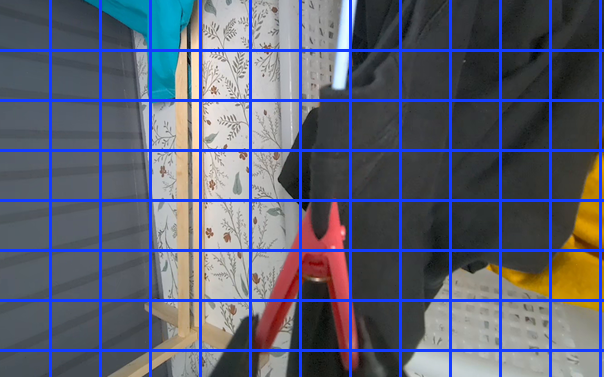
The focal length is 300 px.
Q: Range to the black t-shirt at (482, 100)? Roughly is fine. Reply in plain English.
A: Roughly 0.18 m from the viewpoint.
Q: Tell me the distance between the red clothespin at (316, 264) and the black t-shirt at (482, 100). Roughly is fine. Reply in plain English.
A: Roughly 0.15 m in a straight line.
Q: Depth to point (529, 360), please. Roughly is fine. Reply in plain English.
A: I'd say 0.21 m.
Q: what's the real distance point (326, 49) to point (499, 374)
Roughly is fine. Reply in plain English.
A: The distance is about 0.28 m.
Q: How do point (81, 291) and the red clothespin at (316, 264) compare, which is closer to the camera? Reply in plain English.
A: The closer one is the red clothespin at (316, 264).
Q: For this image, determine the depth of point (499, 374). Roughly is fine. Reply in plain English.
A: Close to 0.21 m.
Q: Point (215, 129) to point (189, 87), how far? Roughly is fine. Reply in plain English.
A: About 0.07 m apart.
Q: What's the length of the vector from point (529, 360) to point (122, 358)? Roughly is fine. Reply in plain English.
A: Close to 0.61 m.
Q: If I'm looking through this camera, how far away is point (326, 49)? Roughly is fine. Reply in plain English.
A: Point (326, 49) sits about 0.29 m away.
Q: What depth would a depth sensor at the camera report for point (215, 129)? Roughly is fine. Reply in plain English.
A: I'd estimate 0.47 m.
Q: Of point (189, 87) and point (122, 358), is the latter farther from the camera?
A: yes
